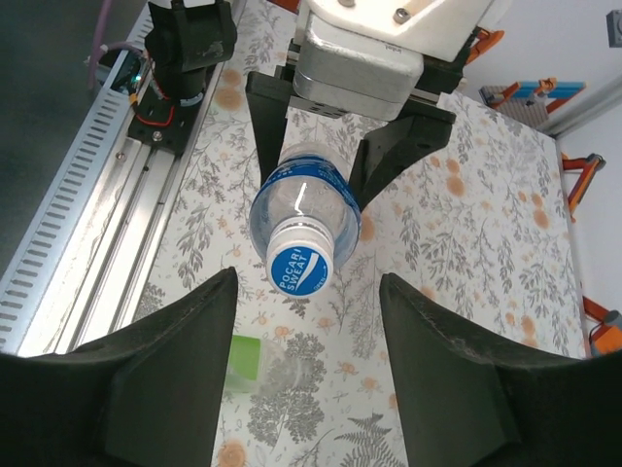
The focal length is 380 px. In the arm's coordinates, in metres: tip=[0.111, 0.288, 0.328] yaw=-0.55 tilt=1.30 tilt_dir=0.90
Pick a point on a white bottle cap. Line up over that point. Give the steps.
White bottle cap: pixel (301, 247)
Going straight down, the gripper lands at: (290, 293)
Offset right in the picture ≈ 0.000 m
Offset up in the picture ≈ 0.016 m
Picture right, in the arm's axes = (cos(yaw), sin(yaw)) = (cos(-0.55), sin(-0.55)) = (0.853, -0.523)
Picture up, in the arm's axes = (-sin(yaw), cos(yaw)) = (0.523, 0.853)
Move = offset right × picture right + offset up × picture up = 0.000 × (0.853, -0.523) + 0.016 × (0.523, 0.853) = (0.008, 0.014) m
Target = tip + move = (0.111, 0.288) + (0.008, 0.014) = (0.119, 0.302) m
Distance to move = √(0.008² + 0.014²) = 0.016 m
Lined up already (within 0.02 m)? 0.016 < 0.02, so yes
